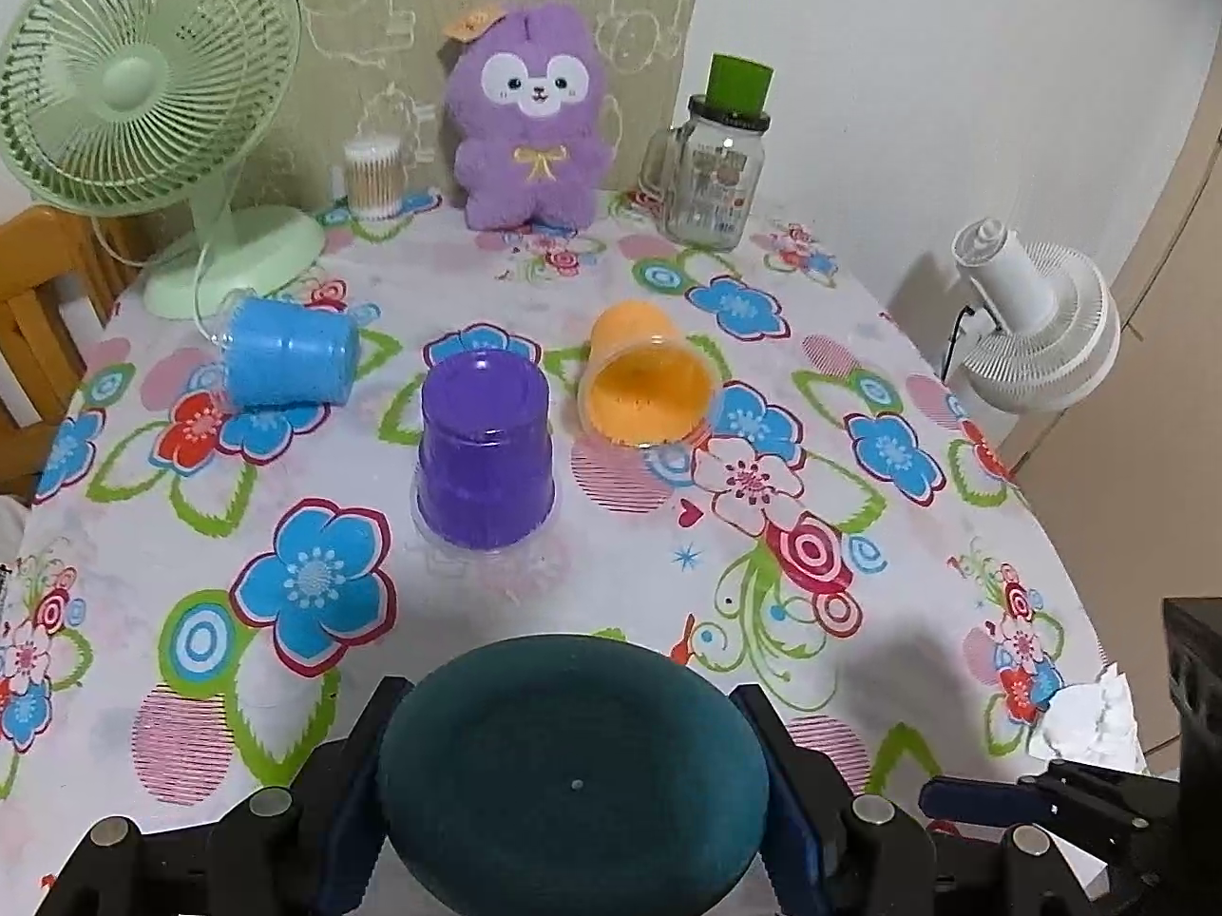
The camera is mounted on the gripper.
Prompt: What's the minimum gripper opening that fits around the purple cup at 484,476?
Response: Around 0.058 m

Prompt: Which sits in front relative to the camera, the blue cup at 283,352 or the purple plush toy?
Response: The blue cup

Prompt: Range to the orange cup at 647,386?
Response: Around 0.349 m

